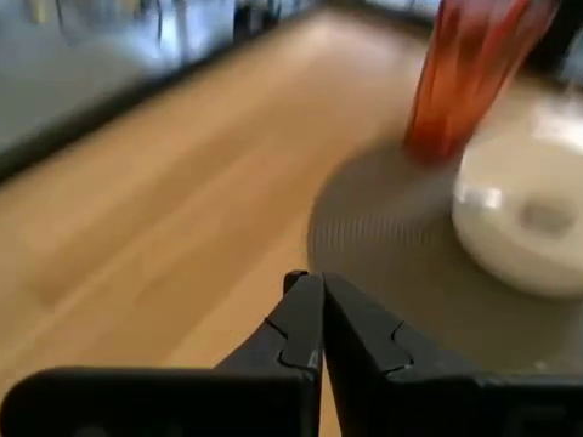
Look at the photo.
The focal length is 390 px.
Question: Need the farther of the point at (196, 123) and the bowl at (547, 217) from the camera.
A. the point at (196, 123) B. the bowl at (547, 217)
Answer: A

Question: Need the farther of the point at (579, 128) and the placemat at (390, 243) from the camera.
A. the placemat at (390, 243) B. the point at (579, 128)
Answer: B

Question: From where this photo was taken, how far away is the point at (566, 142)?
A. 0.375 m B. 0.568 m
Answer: A

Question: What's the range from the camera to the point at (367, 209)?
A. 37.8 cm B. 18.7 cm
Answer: A

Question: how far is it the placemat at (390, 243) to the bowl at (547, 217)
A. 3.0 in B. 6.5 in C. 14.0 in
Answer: B

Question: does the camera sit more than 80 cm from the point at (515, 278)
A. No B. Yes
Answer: A

